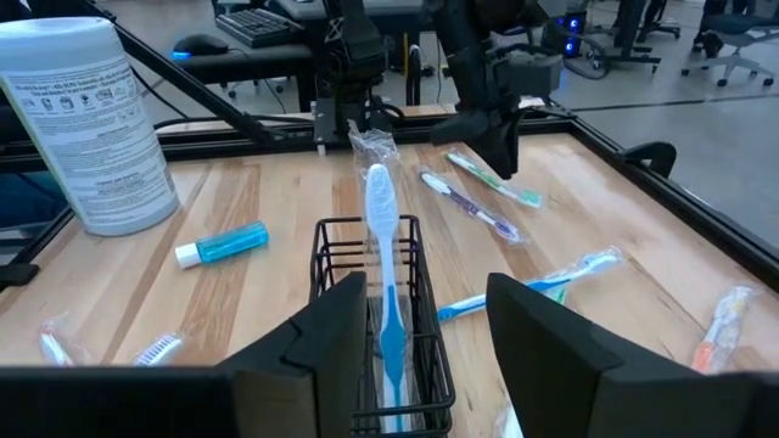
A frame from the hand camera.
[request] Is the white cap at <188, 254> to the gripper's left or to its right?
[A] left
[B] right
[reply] [A]
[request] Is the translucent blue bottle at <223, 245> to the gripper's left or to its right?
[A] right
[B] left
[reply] [B]
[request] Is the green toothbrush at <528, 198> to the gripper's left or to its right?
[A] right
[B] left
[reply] [A]
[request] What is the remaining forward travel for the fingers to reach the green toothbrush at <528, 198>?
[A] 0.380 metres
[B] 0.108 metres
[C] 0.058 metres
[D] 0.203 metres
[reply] [A]
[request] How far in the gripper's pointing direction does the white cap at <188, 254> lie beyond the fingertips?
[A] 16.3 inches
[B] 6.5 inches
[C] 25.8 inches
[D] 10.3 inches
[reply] [D]
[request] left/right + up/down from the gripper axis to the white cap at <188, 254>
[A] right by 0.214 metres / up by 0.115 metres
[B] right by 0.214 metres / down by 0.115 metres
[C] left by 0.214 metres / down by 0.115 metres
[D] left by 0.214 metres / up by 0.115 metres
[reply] [C]
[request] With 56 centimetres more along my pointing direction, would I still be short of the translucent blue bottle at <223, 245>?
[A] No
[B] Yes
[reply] [A]
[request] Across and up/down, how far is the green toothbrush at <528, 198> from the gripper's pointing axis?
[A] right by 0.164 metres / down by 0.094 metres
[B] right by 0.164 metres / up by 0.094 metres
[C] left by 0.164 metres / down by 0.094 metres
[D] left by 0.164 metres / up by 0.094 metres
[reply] [A]
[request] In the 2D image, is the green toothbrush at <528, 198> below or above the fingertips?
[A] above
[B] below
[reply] [A]
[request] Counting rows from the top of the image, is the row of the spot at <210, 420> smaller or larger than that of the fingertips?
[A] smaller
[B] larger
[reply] [B]
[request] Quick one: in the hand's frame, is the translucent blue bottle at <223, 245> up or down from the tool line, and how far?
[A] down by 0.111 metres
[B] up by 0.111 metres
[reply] [A]
